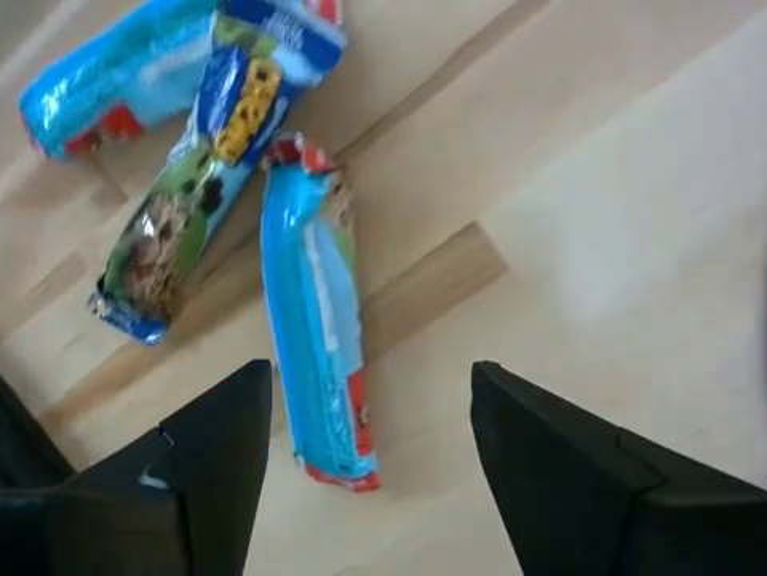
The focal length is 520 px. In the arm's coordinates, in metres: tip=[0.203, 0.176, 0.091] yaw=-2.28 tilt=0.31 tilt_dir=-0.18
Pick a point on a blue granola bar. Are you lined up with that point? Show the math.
Blue granola bar: at (318, 312)
Going straight down, the gripper lands at: (389, 325)
Error right in the picture ≈ -0.022 m
Error up in the picture ≈ 0.007 m
Picture right, in the arm's axes = (cos(yaw), sin(yaw)) = (cos(-2.28), sin(-2.28)) = (-0.651, -0.759)
Picture up, in the arm's axes = (-sin(yaw), cos(yaw)) = (0.759, -0.651)
Move = error right × picture right + error up × picture up = -0.022 × (-0.651, -0.759) + 0.007 × (0.759, -0.651) = (0.020, 0.012) m
Target = tip + move = (0.203, 0.176) + (0.020, 0.012) = (0.223, 0.188) m
Length of the move = √(0.020² + 0.012²) = 0.023 m
Lined up (within 0.02 m)? 0.023 ≥ 0.02, so no
